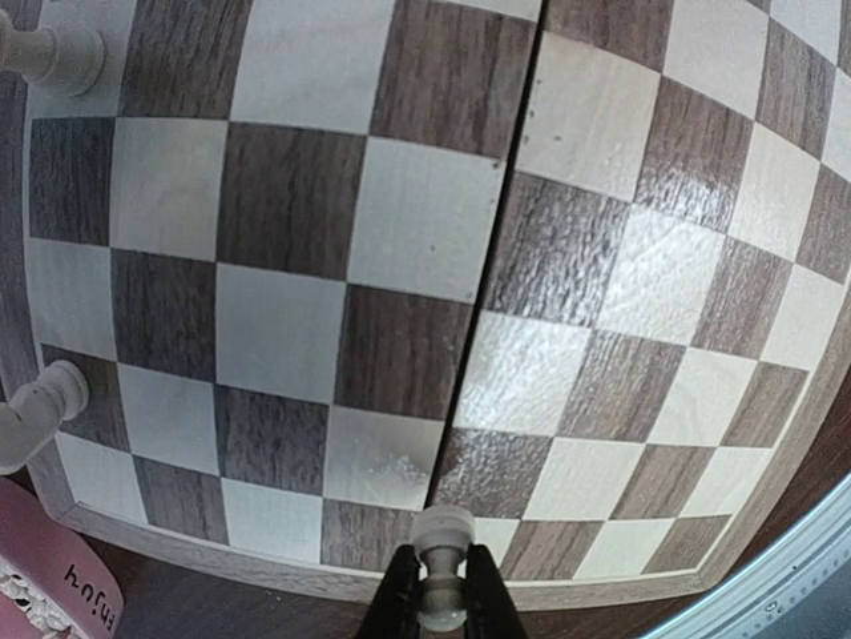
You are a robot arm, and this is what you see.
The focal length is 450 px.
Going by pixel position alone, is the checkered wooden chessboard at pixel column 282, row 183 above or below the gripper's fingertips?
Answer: The checkered wooden chessboard at pixel column 282, row 183 appears above the gripper's fingertips in the picture.
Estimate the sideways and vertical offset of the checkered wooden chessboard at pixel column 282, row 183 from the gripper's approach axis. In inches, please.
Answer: You'd move 1.3 in to the left and 3.1 in up.
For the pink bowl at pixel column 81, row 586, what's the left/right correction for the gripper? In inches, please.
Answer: Close to 6.6 in to the left.
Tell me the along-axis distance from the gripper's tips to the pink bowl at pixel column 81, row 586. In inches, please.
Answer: I'd say 0.5 in.
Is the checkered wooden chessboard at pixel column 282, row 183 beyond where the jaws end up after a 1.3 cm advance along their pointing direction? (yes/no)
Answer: Yes
